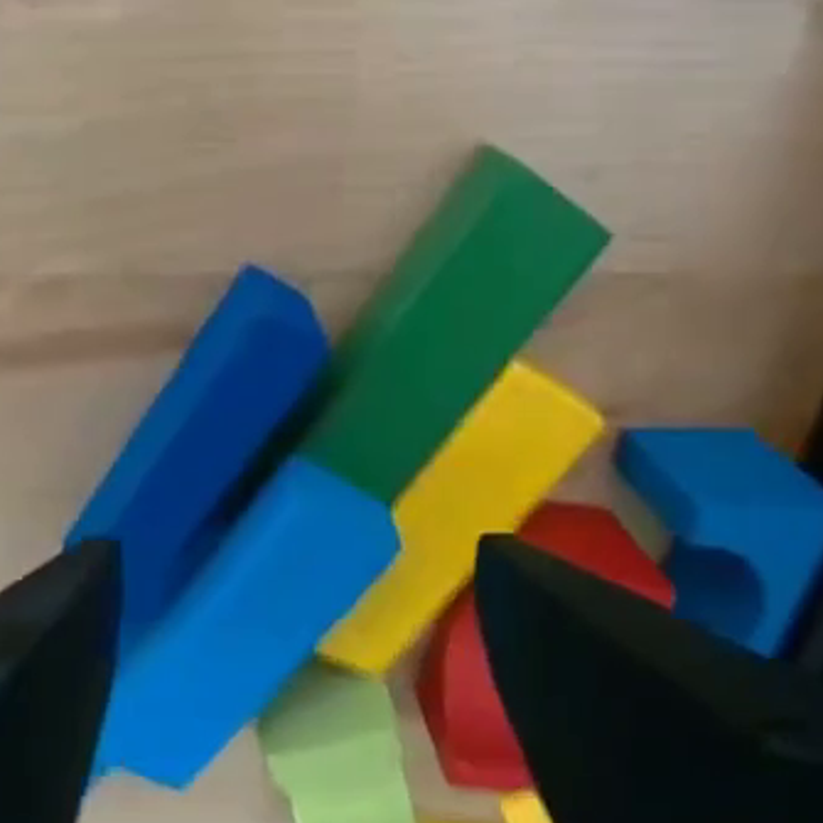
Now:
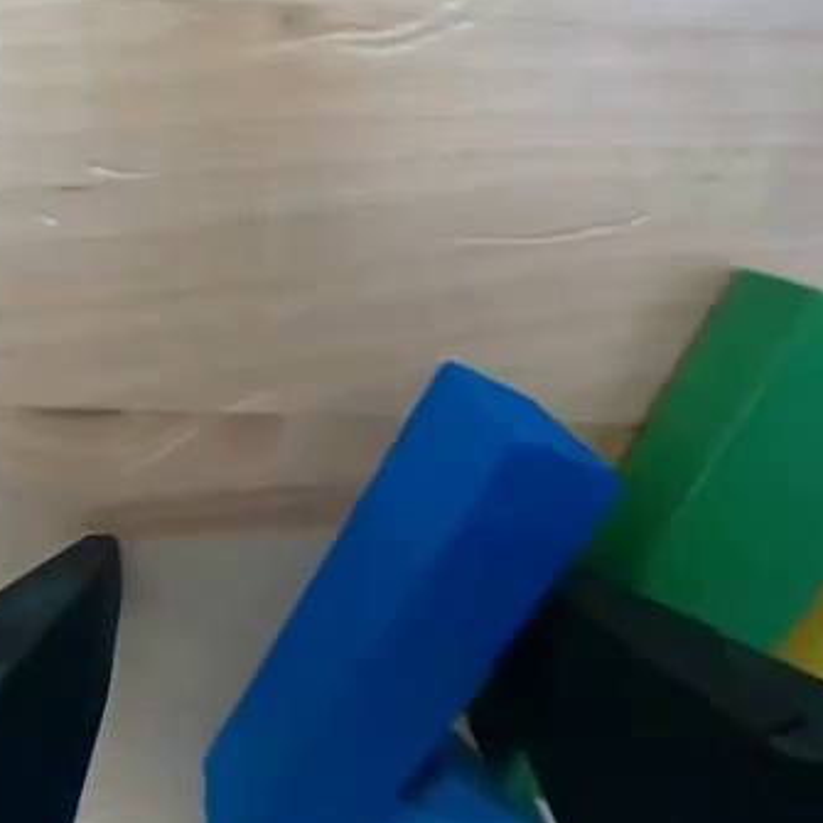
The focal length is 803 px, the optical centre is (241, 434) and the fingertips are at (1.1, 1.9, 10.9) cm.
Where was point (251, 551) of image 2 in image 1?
[68, 378]
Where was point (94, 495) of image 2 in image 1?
out of view
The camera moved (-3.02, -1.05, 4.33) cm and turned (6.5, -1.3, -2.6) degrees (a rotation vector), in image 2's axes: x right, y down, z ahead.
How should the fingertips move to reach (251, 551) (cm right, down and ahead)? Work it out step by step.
Same point in image 1: (68, 378)
Lens distortion: small
With the camera's turn undone = (68, 378) rotated by (-6.5, 1.3, 2.6) degrees = (88, 462)
Parallax in x = 88 − 251 = -163 px
Pixels from centre = 88 − 241 = -153 px
Depth = (focal length × move right − pixels from centre × move ahead) ÷ parallax = (803 × (-3.02) − (-153) × 4.33) ÷ (-163) = (-2425.06 − (-662.49)) ÷ (-163) = -1762.57 ÷ (-163) = 10.8 cm
Right of the camera = (x − centre x) × depth ÷ focal length = (251 − 241) × 10.8 ÷ 803 = 0.1 cm
Down from the camera = (y − centre y) × depth ÷ focal length = (551 − 434) × 10.8 ÷ 803 = 1.6 cm
From the fingertips = (right, down, depth) − fingertips = (0.1, 1.6, 10.8) − (1.1, 1.9, 10.9) = (-1.0, -0.3, -0.1) cm
If I closed now, would that point be between the fingertips? yes
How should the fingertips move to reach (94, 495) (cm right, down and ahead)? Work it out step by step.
Same point in image 1: out of view, so can't triangulate
Depth ≈ 10.4 cm
Right of the camera = (x − centre x) × depth ÷ focal length = (94 − 241) × 10.4 ÷ 803 = -1.9 cm
Down from the camera = (y − centre y) × depth ÷ focal length = (495 − 434) × 10.4 ÷ 803 = 0.8 cm
From the fingertips = (right, down, depth) − fingertips = (-1.9, 0.8, 10.4) − (1.1, 1.9, 10.9) = (-3.0, -1.1, -0.5) cm
If I closed now, would that point be between the fingertips? maybe
